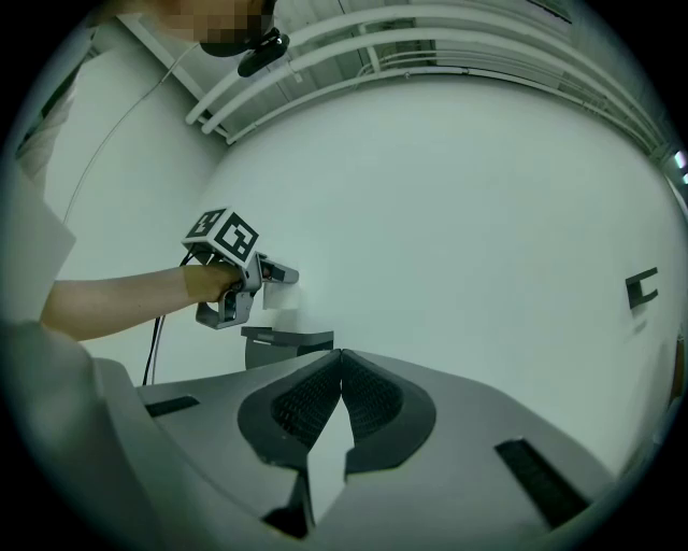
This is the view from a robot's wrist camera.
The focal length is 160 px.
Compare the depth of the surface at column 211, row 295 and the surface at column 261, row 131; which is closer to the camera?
the surface at column 211, row 295
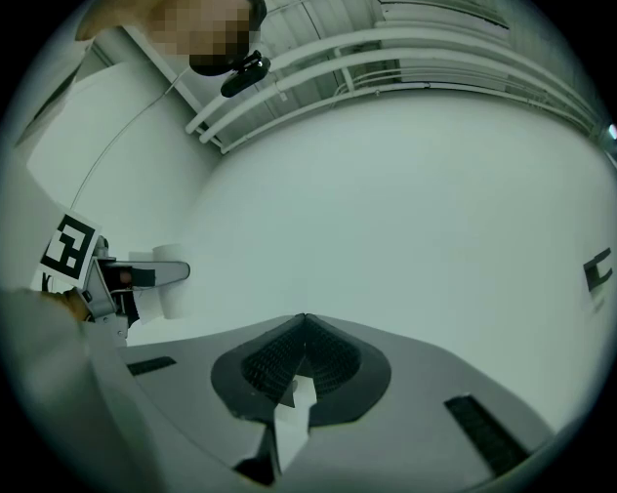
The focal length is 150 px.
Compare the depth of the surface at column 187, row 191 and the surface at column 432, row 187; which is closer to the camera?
the surface at column 432, row 187
